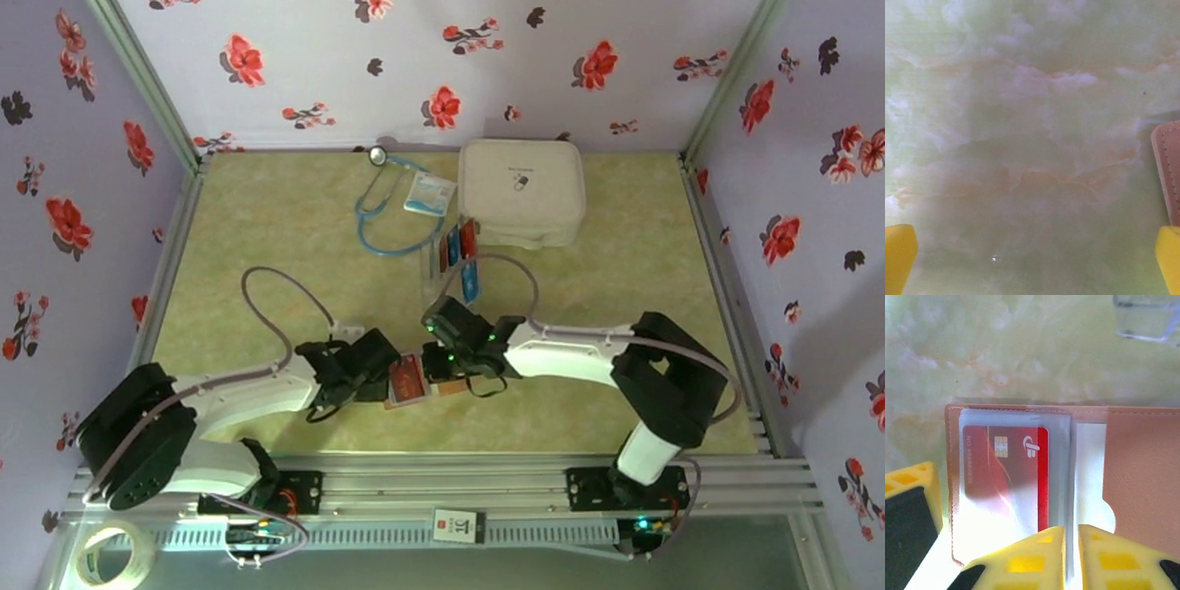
By how much, and which way, is the red credit card at pixel (x=1003, y=472) off to the side of the gripper?

35 mm left

Side offset from my fingertips to the tan-brown card holder at pixel (x=1176, y=479)?

44 mm right

How far in front of the end effector tip, along its axis, is the red credit card at pixel (x=1003, y=472)?

39 mm

